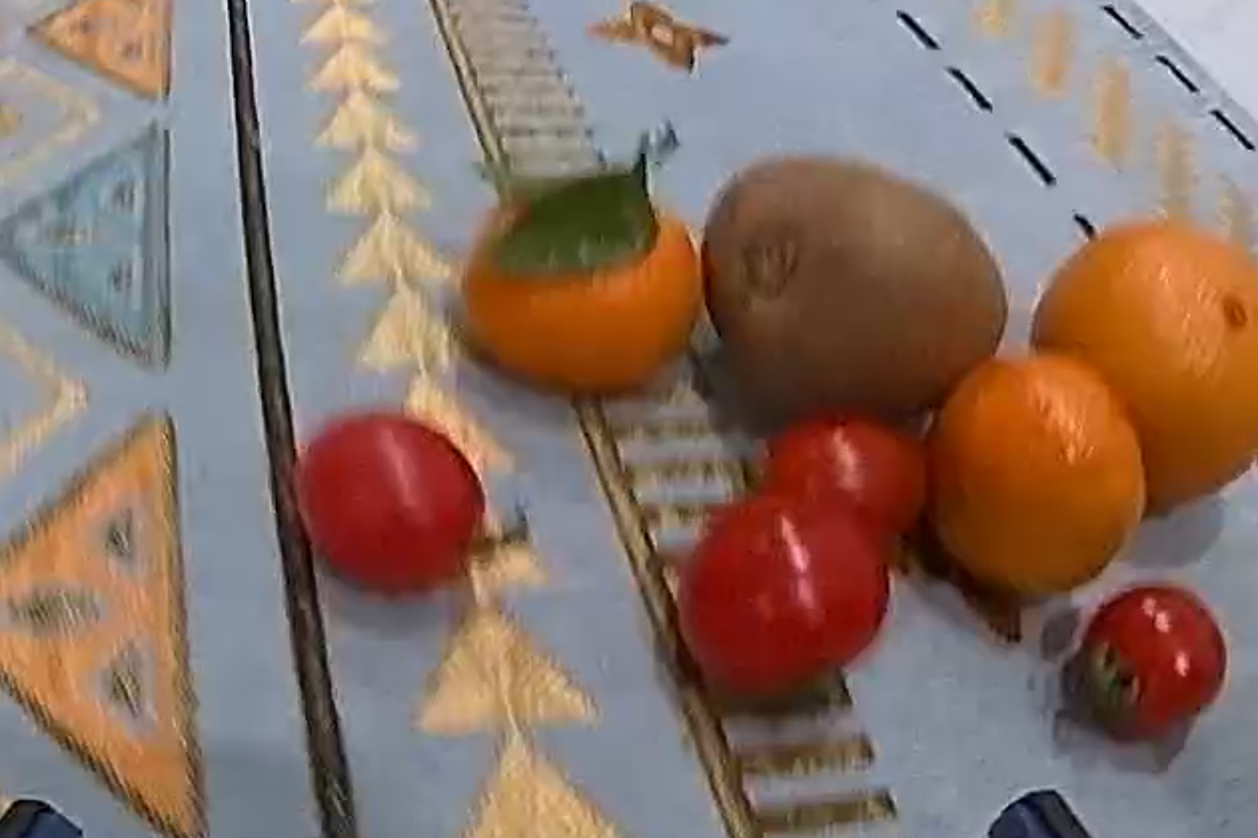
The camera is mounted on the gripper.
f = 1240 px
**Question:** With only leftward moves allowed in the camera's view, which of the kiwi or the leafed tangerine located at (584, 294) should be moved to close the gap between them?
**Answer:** the kiwi

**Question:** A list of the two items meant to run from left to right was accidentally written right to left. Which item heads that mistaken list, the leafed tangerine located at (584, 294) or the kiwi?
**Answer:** the kiwi

